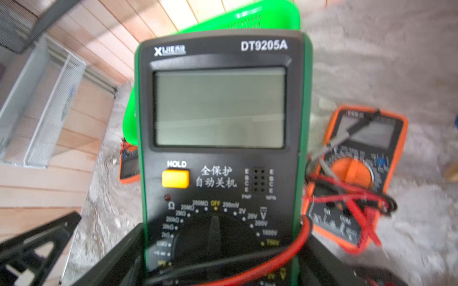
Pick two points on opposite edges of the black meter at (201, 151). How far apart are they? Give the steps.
Physical span ~ 8.0 cm
Endpoints: (139, 155), (306, 145)
Span in the image = sqrt((306 - 139)**2 + (155 - 145)**2) = 167 px
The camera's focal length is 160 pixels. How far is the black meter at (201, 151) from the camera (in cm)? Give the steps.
Depth = focal length * physical span / span in the image = 160 * 8.0 / 167 = 7.7 cm
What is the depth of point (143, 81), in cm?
7.8
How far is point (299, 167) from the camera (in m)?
0.07
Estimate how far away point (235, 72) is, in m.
0.07
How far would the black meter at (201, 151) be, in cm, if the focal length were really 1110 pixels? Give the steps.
Depth = focal length * physical span / span in the image = 1110 * 8.0 / 167 = 53.2 cm
